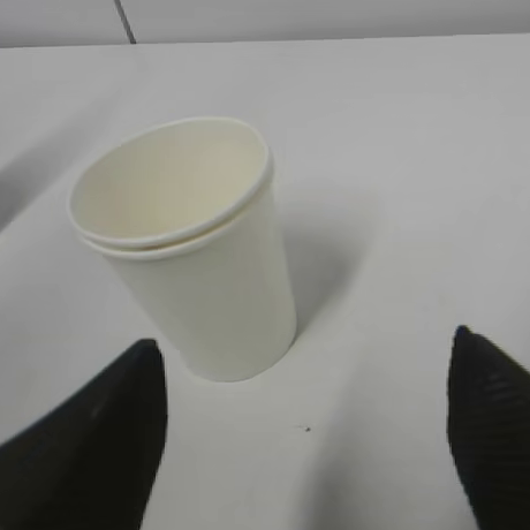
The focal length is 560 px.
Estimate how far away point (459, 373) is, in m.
0.113
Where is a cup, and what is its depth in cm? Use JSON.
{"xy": [206, 266], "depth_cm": 19.0}
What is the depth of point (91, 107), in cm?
47.9
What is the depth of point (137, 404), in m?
0.103
